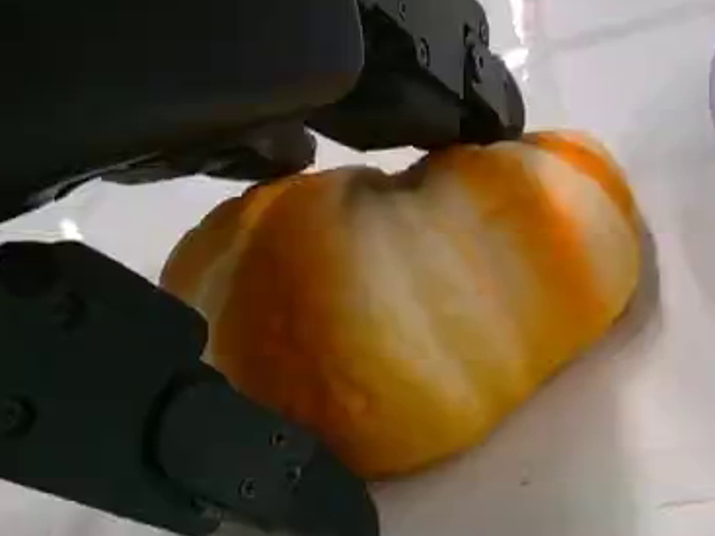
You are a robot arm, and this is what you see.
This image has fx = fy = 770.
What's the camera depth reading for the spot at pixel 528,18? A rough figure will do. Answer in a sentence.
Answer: The image puts the spot at pixel 528,18 at a depth of 0.31 m.
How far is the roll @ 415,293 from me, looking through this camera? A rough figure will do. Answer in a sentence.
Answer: The distance from the camera to the roll @ 415,293 is 0.14 m.
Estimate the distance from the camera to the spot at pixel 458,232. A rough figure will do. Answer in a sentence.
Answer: The camera sees the spot at pixel 458,232 at a depth of 0.15 m.
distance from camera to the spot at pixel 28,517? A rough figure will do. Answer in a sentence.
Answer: The distance between the lens and the spot at pixel 28,517 is 0.18 m.
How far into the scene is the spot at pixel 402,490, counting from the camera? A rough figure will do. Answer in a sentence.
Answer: From the viewpoint of this photo, the spot at pixel 402,490 is 0.15 m away.
